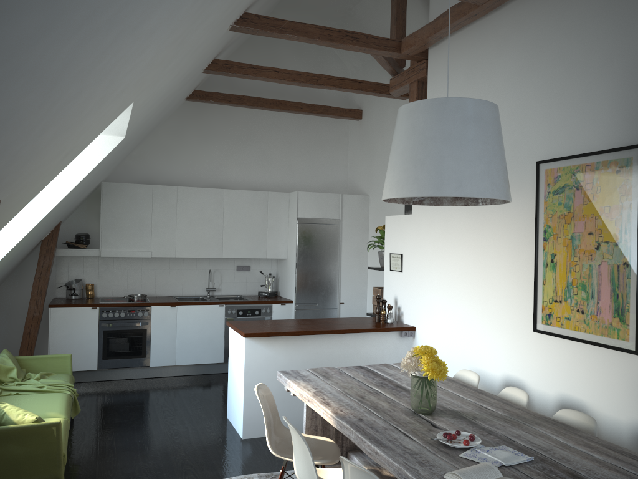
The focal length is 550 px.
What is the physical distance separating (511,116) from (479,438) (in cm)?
250

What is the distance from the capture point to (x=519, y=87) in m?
4.06

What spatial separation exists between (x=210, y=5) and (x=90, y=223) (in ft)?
15.8

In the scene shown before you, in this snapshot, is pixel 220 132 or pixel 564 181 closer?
pixel 564 181

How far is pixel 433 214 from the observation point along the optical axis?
5.07m

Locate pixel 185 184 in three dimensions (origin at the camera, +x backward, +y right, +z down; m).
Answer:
(-7.52, -1.82, -0.75)

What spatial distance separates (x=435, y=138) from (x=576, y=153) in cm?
133

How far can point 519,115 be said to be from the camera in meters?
4.05

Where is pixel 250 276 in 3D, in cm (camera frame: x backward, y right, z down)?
(-786, -97, 53)

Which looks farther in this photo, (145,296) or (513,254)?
(145,296)

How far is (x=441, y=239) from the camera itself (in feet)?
16.2

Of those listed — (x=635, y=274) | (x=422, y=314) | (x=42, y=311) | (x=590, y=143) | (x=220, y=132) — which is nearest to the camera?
(x=635, y=274)

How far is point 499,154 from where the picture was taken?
284 centimetres

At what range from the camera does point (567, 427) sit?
2.87 meters

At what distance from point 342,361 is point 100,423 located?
7.46ft

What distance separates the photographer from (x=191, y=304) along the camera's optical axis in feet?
22.4

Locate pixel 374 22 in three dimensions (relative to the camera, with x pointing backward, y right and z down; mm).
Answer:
(-7124, 719, -2800)

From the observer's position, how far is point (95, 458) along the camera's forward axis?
13.9ft

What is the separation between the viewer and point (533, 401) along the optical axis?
3854mm

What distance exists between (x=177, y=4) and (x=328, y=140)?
6.02 metres

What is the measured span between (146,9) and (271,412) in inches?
99.2

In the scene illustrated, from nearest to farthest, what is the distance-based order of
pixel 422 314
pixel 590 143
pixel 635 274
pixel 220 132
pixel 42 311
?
pixel 635 274 → pixel 590 143 → pixel 422 314 → pixel 42 311 → pixel 220 132
